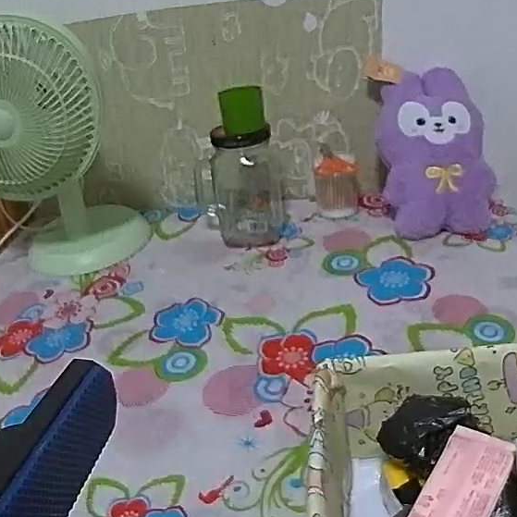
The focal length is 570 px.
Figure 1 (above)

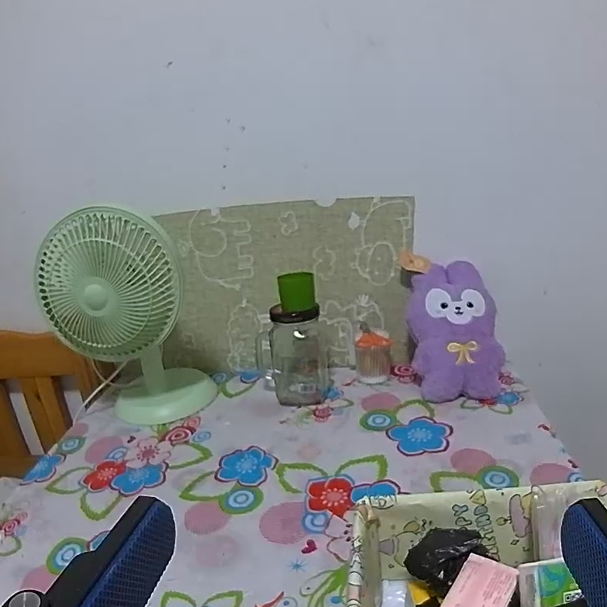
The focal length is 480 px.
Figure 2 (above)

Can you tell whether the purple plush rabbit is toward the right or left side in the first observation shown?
right

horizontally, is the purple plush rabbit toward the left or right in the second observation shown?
right

